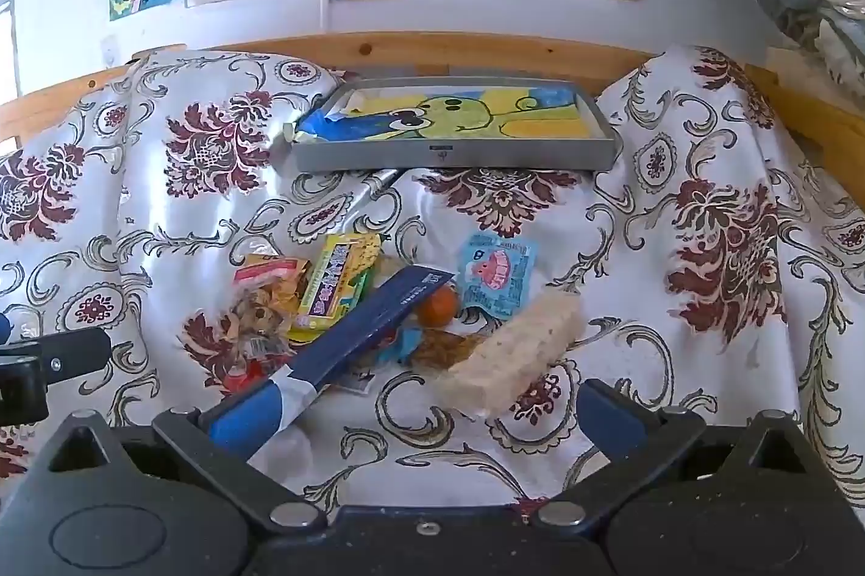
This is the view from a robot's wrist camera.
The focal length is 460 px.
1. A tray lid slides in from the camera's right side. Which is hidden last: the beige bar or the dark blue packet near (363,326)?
the dark blue packet
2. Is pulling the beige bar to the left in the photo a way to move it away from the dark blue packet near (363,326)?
no
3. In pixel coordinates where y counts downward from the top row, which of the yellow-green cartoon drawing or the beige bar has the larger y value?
the beige bar
